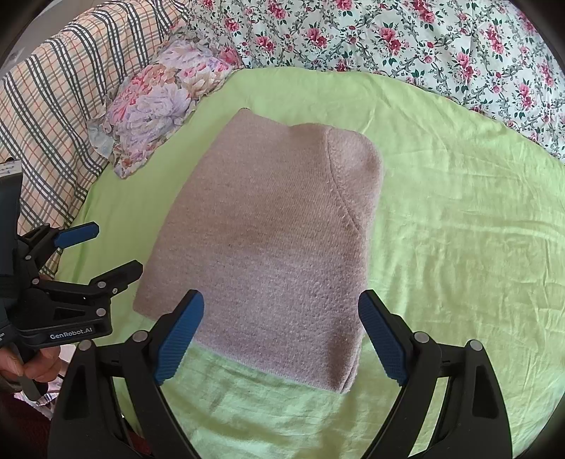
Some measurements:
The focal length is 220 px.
what is distance of the spot at pixel (441, 219) to the camera
Roughly is fine.
218 mm
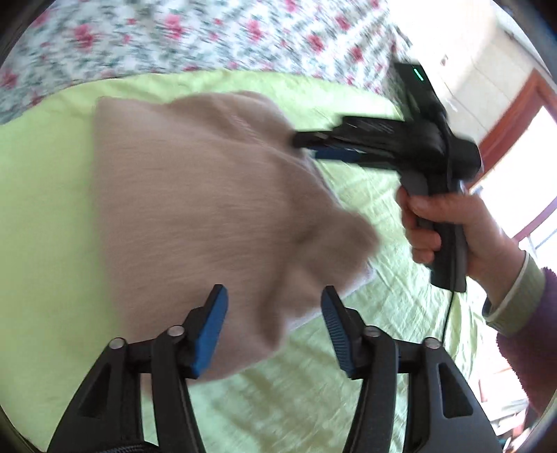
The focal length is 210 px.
what is distance of the spot at pixel (394, 206) to the camera
Roughly is fine.
296 mm
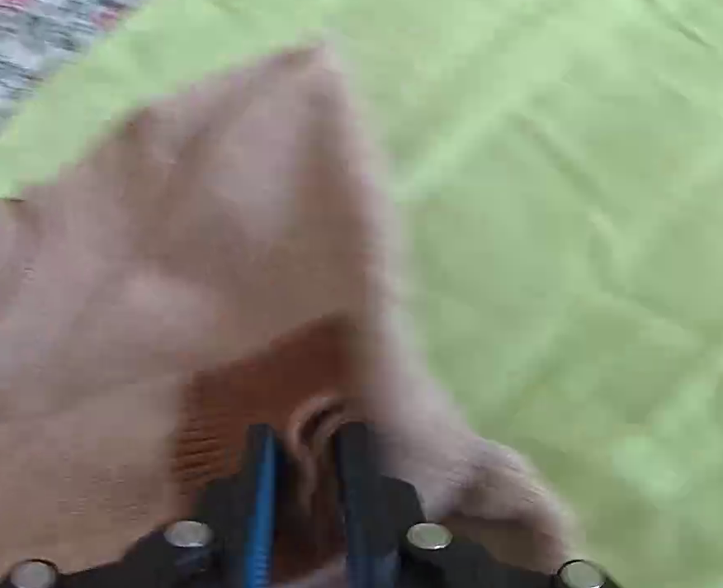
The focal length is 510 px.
what is distance of the spot at pixel (58, 182) to the camera
Roughly is fine.
241 mm
